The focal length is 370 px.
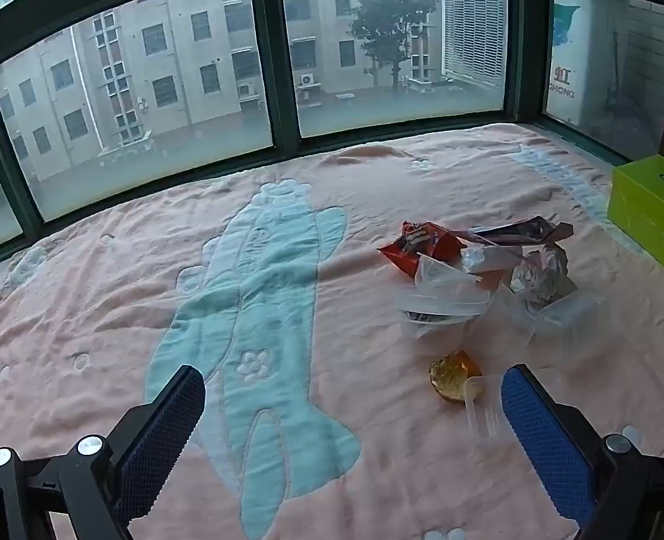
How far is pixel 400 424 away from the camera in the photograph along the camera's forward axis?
27.3 centimetres

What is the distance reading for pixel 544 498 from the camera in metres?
0.198

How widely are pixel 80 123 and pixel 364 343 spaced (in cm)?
68.6

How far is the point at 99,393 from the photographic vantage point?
31.8cm

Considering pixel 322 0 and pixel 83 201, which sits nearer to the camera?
pixel 322 0

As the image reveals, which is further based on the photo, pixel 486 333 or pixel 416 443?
pixel 486 333

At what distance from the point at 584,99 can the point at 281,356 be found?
112.8cm

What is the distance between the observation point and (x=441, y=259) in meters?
0.409

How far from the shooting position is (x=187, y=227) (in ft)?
1.824

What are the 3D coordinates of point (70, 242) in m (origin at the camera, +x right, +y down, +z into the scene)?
(-0.502, -0.050, 0.570)

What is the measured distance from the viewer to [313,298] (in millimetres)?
401

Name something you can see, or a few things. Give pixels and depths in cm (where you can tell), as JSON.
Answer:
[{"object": "crumpled foil wrapper", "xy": [541, 272], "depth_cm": 30.7}, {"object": "red snack wrapper", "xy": [413, 245]}, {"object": "pink blanket", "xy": [113, 314], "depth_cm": 41.1}]

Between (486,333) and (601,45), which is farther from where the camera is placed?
(601,45)

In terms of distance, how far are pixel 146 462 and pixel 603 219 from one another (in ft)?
2.015

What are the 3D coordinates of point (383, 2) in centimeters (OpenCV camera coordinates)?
(9.9, -55.2, 60.5)

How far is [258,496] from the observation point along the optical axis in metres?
0.237

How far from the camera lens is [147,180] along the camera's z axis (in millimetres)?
689

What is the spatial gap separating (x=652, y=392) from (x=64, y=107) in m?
0.991
